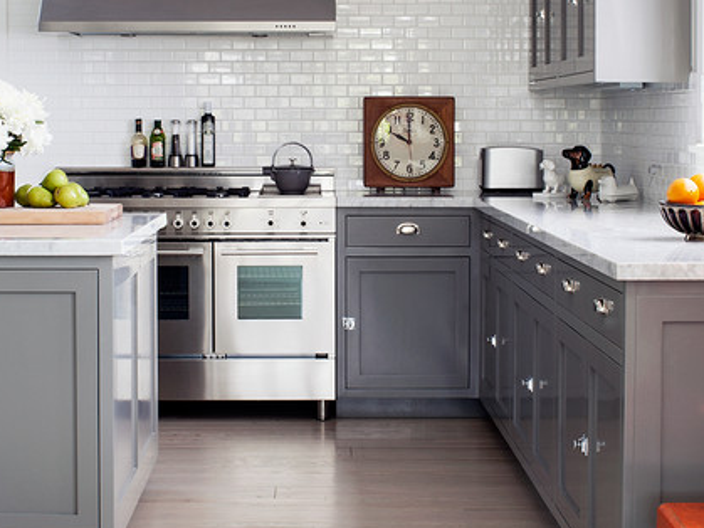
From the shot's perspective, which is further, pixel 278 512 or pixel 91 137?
pixel 91 137

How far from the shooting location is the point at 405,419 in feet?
18.0

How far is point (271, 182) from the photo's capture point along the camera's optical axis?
5928mm

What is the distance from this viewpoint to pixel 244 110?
596cm

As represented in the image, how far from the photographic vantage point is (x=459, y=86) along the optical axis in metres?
5.93

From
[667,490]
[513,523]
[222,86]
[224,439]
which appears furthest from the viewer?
[222,86]

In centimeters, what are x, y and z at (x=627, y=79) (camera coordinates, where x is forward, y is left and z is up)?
(450, -103, 69)

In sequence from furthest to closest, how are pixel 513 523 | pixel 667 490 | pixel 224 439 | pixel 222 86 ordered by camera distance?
pixel 222 86 > pixel 224 439 > pixel 513 523 > pixel 667 490

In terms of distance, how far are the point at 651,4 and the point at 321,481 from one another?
7.02 ft

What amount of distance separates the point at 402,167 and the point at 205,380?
1439 mm

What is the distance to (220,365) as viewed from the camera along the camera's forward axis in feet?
17.7

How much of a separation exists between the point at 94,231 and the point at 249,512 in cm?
119

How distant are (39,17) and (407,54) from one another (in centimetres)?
179

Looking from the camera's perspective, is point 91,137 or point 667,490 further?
point 91,137

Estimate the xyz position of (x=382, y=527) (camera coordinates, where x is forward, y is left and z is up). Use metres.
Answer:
(3.92, -0.09, -0.83)

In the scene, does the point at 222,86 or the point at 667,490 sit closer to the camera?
the point at 667,490

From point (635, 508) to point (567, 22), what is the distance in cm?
268

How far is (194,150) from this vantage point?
234 inches

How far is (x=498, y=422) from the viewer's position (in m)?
4.97

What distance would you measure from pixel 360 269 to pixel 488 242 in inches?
24.1

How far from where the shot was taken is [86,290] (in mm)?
3251

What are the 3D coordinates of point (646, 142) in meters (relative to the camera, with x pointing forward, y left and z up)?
(5.15, -1.25, 0.52)

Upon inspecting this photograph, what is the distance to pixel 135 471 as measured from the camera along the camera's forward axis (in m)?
3.77
